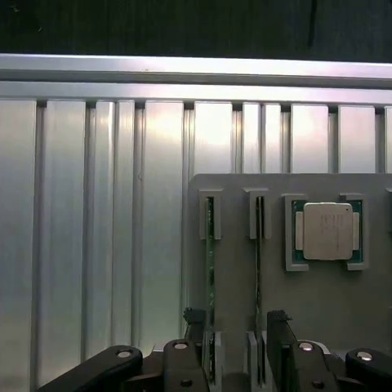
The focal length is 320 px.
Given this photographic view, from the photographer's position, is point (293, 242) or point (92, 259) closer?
point (293, 242)

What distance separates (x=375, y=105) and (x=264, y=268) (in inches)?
6.52

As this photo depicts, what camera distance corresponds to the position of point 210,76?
26.6 cm

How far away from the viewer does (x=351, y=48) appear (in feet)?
3.692

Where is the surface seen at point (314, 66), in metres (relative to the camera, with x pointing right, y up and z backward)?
(0.100, 0.109, -0.262)

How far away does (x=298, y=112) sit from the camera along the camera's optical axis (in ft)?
0.855

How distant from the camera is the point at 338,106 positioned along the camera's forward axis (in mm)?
260

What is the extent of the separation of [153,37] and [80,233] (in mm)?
1055

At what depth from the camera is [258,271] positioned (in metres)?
0.243

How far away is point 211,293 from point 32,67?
230 mm

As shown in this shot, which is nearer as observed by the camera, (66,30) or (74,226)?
(74,226)

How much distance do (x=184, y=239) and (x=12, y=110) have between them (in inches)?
6.86

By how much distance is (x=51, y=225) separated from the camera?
266 millimetres

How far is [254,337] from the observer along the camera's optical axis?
238 mm

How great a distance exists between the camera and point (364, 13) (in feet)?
3.719

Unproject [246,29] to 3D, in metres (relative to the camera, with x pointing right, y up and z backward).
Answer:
(0.180, 0.593, -1.136)

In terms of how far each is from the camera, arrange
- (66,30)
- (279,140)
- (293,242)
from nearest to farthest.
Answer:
(293,242), (279,140), (66,30)
